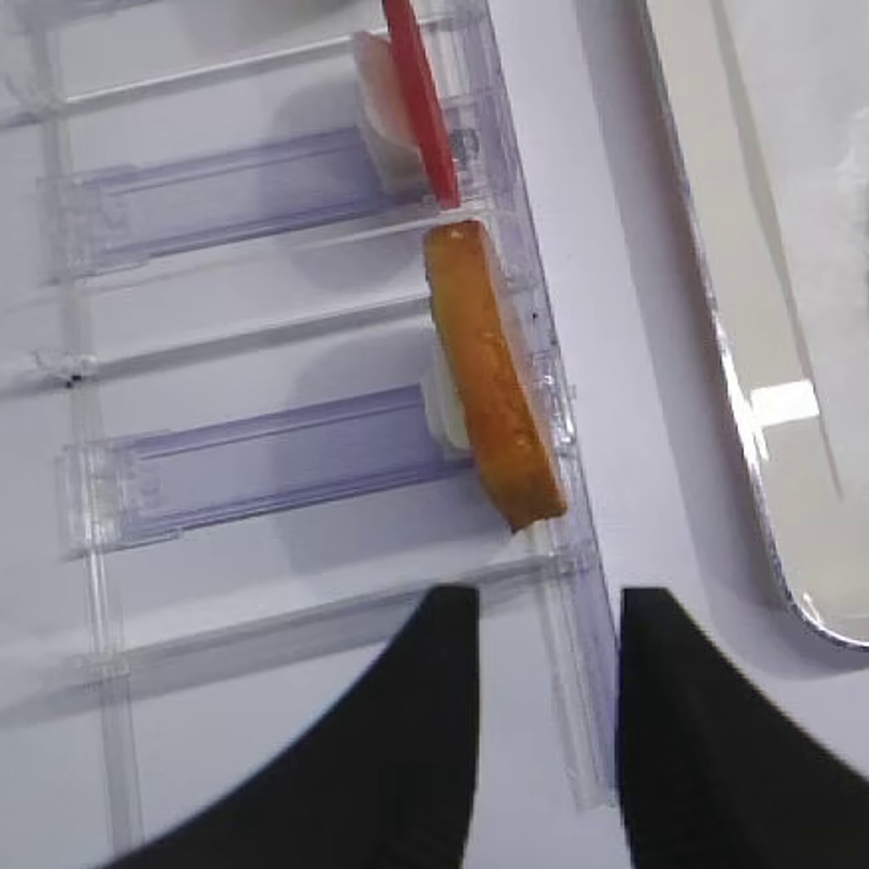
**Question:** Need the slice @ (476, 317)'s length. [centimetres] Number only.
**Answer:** 9.0

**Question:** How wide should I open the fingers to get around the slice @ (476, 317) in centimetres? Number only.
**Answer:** 2.1

